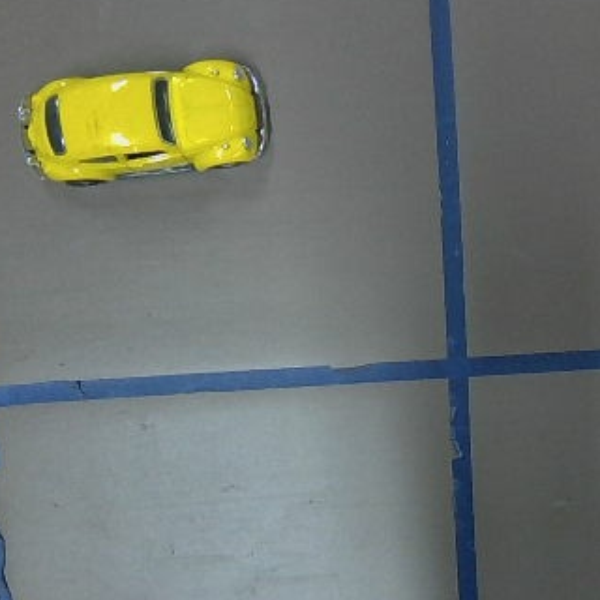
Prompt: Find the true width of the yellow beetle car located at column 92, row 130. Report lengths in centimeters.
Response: approx. 4.4 cm

